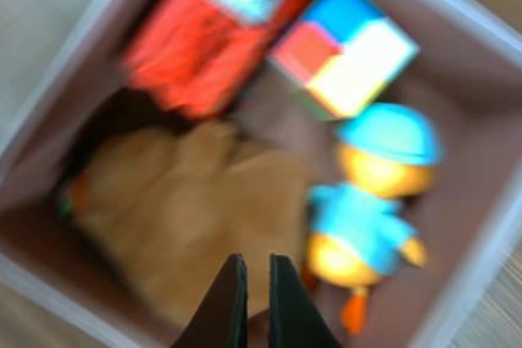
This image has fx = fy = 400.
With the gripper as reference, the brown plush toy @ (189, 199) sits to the left.
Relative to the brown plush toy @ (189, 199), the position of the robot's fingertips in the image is lower.
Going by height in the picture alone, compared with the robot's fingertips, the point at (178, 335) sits lower.
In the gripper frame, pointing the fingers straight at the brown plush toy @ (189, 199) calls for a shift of 4 centimeters to the left and 5 centimeters down.
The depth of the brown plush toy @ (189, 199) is 21 centimeters.
